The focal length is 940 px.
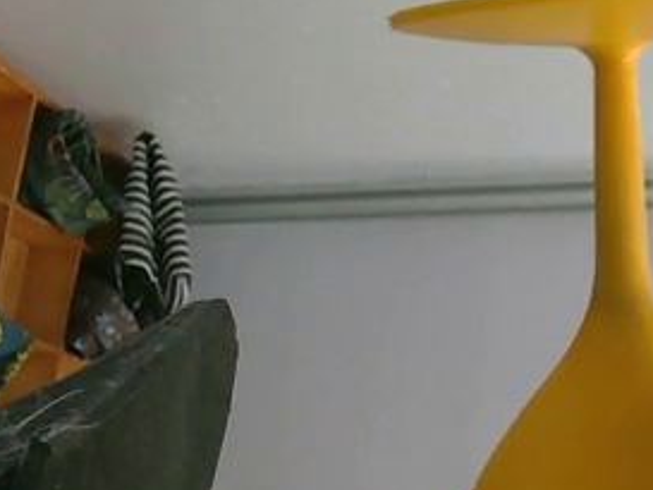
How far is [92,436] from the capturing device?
0.099 m

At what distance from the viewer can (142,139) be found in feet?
2.554

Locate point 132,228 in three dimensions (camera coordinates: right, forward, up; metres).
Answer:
(-0.144, 0.742, 0.013)

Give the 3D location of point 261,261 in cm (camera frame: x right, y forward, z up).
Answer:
(-5.9, 91.6, -1.6)

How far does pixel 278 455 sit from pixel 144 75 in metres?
0.354

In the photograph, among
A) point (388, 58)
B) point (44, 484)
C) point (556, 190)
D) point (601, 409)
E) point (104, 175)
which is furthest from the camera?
point (556, 190)

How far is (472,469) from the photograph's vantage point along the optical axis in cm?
79.6

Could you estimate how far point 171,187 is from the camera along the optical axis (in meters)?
0.776

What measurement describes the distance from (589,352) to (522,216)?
709 millimetres

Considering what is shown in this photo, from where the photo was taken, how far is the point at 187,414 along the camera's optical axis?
131 mm

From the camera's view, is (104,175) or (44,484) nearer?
(44,484)

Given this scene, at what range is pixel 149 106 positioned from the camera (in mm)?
761

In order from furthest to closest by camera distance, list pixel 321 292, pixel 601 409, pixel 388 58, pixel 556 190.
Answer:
pixel 321 292 > pixel 556 190 > pixel 388 58 > pixel 601 409

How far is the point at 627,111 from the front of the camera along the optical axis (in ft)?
0.490

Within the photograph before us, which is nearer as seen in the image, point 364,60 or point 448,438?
point 364,60

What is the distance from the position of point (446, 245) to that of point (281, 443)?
0.761 ft

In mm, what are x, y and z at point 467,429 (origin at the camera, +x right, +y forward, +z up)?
(123, 807, -159)

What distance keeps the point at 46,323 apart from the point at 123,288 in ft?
0.195

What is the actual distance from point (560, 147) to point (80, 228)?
0.386 m

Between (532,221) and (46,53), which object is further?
(532,221)

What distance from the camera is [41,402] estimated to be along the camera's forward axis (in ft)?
0.353

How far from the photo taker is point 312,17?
2.017ft

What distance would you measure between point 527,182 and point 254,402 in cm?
31.9
